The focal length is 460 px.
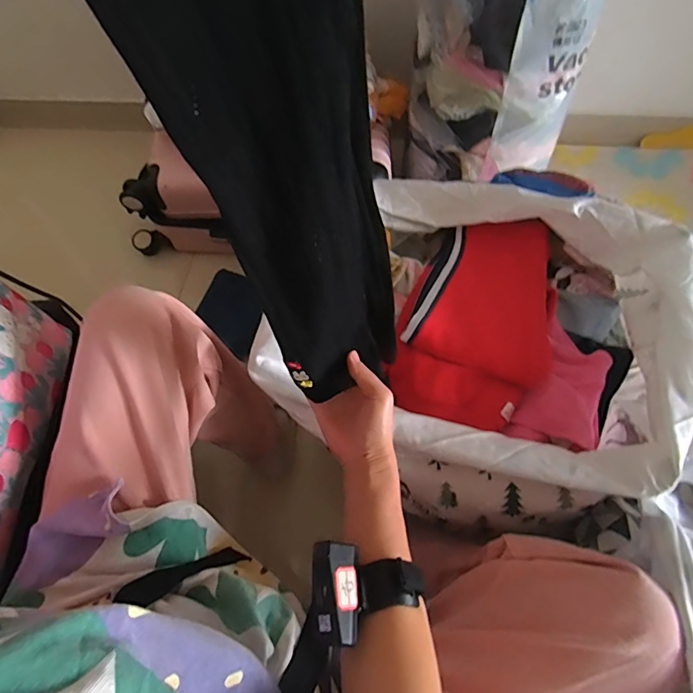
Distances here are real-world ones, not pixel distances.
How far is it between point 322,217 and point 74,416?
14.62 inches

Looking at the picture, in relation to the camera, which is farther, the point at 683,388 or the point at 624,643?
the point at 683,388

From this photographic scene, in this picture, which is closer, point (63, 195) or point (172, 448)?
point (172, 448)

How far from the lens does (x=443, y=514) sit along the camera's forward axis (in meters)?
0.582

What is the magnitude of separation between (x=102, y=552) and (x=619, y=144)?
4.955 feet

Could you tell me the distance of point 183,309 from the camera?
59.0cm

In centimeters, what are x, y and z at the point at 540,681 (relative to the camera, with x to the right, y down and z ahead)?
(15.8, 27.2, 37.8)

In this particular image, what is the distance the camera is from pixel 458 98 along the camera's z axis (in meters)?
0.863

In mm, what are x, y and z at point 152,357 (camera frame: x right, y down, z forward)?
(-218, 13, 523)

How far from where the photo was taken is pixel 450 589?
50.7 centimetres

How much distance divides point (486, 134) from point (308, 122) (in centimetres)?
76.6

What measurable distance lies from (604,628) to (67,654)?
0.397m

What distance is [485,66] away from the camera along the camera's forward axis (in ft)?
2.591

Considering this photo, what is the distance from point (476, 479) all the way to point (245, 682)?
13.26 inches

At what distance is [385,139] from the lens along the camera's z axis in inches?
41.87

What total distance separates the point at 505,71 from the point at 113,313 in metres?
0.724

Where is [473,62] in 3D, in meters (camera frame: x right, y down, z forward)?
(0.219, -0.489, 0.798)

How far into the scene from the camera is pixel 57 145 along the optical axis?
1374 mm

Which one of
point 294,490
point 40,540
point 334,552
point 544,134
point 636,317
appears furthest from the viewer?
point 294,490

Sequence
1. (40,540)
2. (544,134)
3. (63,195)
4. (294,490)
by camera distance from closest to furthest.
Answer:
(40,540), (544,134), (294,490), (63,195)

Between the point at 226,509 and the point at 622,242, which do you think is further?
the point at 226,509

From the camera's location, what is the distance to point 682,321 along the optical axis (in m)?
0.542

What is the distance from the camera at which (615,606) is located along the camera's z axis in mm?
395
